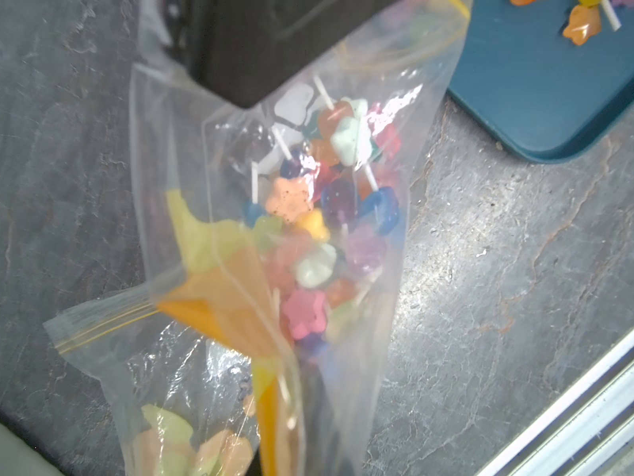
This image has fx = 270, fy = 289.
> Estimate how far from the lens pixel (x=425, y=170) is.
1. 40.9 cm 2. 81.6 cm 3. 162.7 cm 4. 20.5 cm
4
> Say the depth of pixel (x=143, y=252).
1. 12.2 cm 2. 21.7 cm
2
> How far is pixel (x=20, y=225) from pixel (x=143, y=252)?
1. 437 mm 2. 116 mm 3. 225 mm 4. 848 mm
2
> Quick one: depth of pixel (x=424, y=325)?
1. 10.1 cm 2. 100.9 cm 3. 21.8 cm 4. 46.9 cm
3
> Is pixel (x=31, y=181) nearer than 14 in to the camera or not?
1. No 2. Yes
2
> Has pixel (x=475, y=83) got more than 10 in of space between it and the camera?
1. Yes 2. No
2
